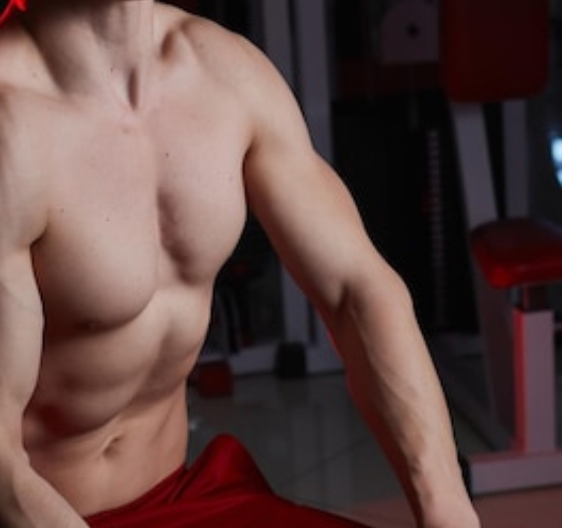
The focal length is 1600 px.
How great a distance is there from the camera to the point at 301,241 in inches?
55.7

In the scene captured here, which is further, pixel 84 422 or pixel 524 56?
pixel 524 56

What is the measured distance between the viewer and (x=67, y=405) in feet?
4.48

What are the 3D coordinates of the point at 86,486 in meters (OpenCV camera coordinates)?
(-0.17, 0.20, 1.41)

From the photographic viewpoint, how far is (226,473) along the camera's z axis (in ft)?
4.85

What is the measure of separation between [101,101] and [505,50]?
178 cm

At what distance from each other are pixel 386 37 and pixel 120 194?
2103 millimetres

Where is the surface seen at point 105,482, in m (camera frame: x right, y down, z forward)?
(-0.16, 0.19, 1.42)

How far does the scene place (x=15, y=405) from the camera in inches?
48.9

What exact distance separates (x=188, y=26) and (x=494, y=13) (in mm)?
1641

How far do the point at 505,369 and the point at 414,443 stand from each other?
5.82 feet

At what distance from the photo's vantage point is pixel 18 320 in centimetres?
123

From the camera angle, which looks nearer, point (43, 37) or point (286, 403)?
point (43, 37)

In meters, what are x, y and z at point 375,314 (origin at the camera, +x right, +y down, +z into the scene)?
(0.08, 0.04, 1.40)

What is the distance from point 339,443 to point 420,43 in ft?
2.81

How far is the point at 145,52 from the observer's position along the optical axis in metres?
1.33

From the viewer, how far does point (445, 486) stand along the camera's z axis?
4.44 ft

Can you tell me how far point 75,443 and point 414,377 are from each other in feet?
0.99

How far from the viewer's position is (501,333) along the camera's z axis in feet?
10.2

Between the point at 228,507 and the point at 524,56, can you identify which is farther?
the point at 524,56

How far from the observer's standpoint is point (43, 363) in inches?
52.7
